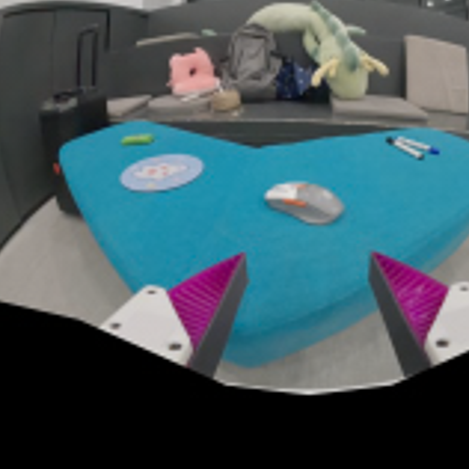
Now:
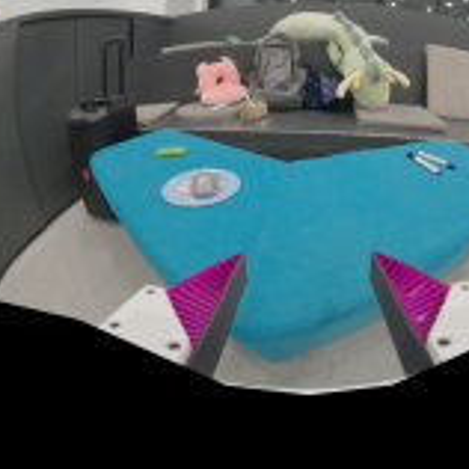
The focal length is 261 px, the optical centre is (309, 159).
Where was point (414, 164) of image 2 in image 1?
[394, 149]
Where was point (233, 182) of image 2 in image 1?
[195, 167]
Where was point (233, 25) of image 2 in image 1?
[209, 18]
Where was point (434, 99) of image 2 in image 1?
[414, 90]
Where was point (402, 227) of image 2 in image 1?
[383, 211]
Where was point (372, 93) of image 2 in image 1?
[349, 82]
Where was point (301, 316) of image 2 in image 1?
[263, 315]
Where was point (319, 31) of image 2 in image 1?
[295, 21]
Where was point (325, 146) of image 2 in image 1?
[299, 136]
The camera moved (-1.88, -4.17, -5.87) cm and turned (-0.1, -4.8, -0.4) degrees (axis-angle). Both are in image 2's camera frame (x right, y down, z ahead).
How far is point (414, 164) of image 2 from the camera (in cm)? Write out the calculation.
In image 1: (394, 149)
Lens distortion: too large to triangulate
Depth by eye ≈ 74.5 cm
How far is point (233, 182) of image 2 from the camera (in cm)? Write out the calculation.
In image 1: (195, 167)
Lens distortion: too large to triangulate
Depth by eye ≈ 62.2 cm
